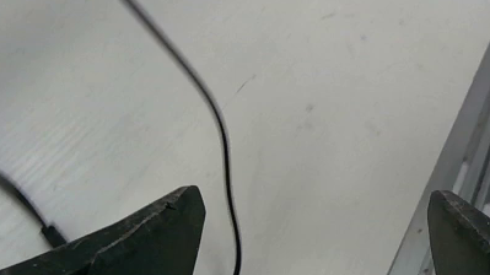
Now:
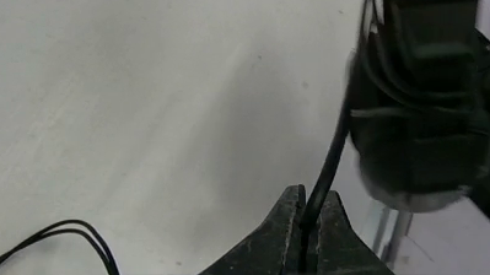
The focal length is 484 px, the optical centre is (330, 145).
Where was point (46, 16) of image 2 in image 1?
[9, 26]
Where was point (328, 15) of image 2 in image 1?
[347, 39]
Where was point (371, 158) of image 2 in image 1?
moved
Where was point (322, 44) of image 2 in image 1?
[337, 67]
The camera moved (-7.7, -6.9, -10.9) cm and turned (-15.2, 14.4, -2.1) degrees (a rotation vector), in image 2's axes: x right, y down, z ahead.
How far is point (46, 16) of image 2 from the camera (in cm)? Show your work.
Match in image 1: (9, 26)
Lens distortion: too large to triangulate
Depth by eye ≈ 32.8 cm
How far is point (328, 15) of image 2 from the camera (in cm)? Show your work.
Match in image 1: (347, 39)
Lens distortion: small
With the camera's turn undone = (347, 39) rotated by (15.2, -14.4, 2.1) degrees = (225, -114)
Disparity in y = -114 - 15 = -129 px
Pixels from centre = -114 - 145 = -259 px
Depth = (focal length · move down - pixels from centre · move ahead) / disparity = (484 · (-6.9) - (-259) · (-10.9)) / (-129) = (-3339.6 - 2823.1) / (-129) = -6162.7 / (-129) = 47.8 cm
